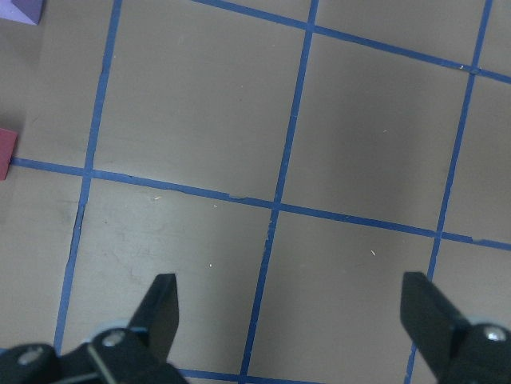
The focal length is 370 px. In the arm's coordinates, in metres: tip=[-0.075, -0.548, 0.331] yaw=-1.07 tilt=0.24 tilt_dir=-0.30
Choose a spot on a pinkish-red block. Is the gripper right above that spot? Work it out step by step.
Pinkish-red block: pixel (8, 136)
Where the gripper would land: (233, 210)
Offset right in the picture ≈ -0.257 m
Offset up in the picture ≈ 0.093 m
Picture right, in the arm's axes = (cos(yaw), sin(yaw)) = (cos(-1.07), sin(-1.07)) = (0.480, -0.877)
Picture up, in the arm's axes = (-sin(yaw), cos(yaw)) = (0.877, 0.480)
Move = offset right × picture right + offset up × picture up = -0.257 × (0.480, -0.877) + 0.093 × (0.877, 0.480) = (-0.042, 0.270) m
Goal = tip + move = (-0.075, -0.548) + (-0.042, 0.270) = (-0.117, -0.278) m
Length of the move = √((-0.042)² + 0.270²) = 0.273 m
Lined up (within 0.02 m)? 0.273 ≥ 0.02, so no
